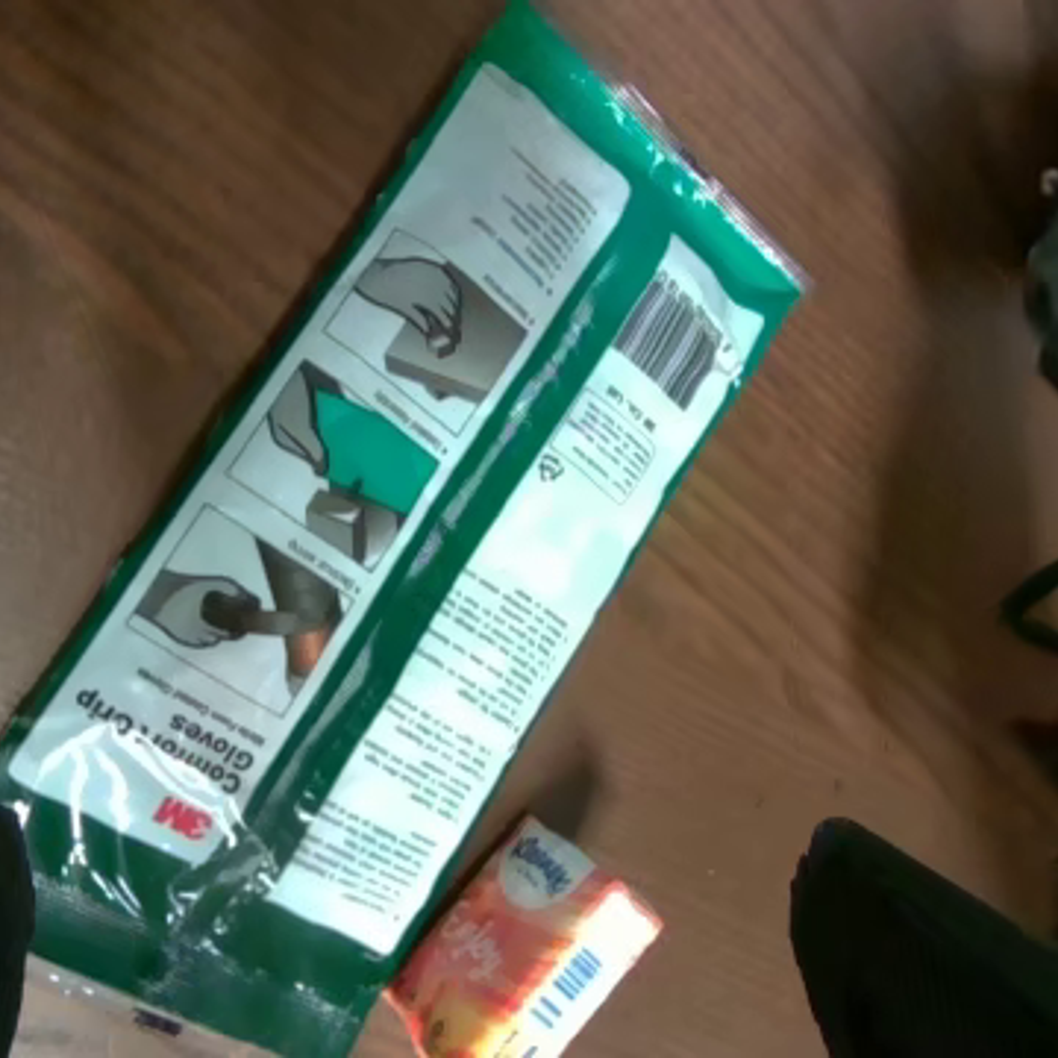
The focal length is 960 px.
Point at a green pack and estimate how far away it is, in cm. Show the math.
Pixel: (251, 753)
Endpoints: (113, 986), (668, 141)
Apparent span = sqrt((668 - 113)**2 + (986 - 141)**2) = 1011 px
Actual span ~ 30.3 cm
Depth = focal length * actual span / apparent span = 960 * 30.3 / 1011 = 28.8 cm
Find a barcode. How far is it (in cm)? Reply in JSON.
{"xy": [668, 339], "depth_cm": 30.7}
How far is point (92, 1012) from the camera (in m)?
0.266
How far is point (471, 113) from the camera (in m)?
0.276
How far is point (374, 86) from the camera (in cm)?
27.7
